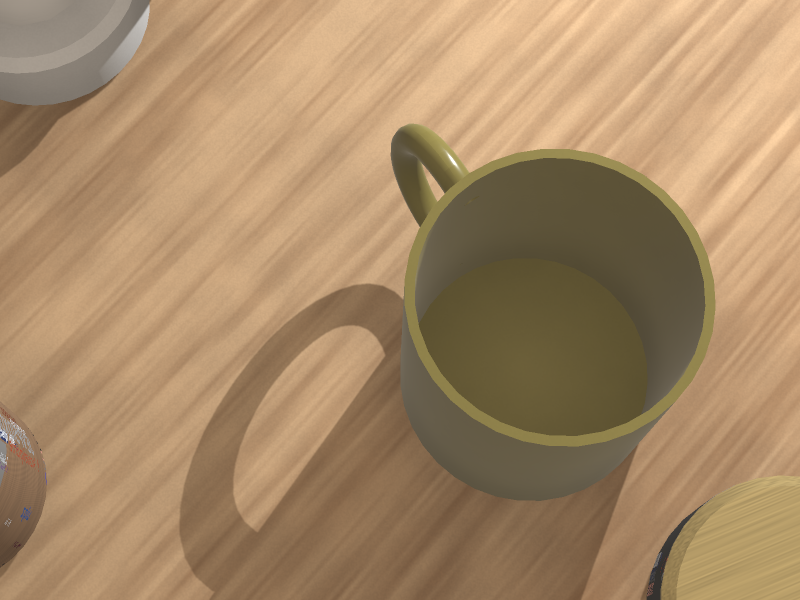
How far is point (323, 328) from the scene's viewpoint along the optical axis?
515mm

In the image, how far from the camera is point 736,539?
460 millimetres

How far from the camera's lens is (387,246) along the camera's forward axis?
1.720 feet

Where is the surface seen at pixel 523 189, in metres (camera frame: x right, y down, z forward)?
(0.039, -0.035, 0.452)

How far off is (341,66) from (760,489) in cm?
21.9

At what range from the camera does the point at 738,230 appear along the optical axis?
0.528 m

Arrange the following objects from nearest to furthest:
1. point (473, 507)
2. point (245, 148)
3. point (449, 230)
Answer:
point (449, 230) < point (473, 507) < point (245, 148)

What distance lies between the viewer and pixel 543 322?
0.512 meters

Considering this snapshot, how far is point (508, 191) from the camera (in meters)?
0.451

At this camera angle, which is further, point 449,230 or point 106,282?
point 106,282

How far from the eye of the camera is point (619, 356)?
50.9 centimetres

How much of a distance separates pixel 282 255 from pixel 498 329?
0.272 feet

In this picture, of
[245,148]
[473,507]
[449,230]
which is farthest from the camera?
[245,148]

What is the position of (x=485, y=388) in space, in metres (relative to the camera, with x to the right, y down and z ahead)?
(0.030, 0.031, 0.505)

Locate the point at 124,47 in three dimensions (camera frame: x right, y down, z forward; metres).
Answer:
(-0.101, -0.093, 0.529)

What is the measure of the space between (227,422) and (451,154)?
0.131 m

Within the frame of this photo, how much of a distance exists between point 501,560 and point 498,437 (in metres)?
0.095

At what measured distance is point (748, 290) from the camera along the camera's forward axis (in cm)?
52.1

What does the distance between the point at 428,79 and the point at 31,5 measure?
14.7cm

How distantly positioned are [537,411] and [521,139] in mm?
104

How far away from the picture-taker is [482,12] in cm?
55.2

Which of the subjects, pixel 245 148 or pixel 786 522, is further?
pixel 245 148
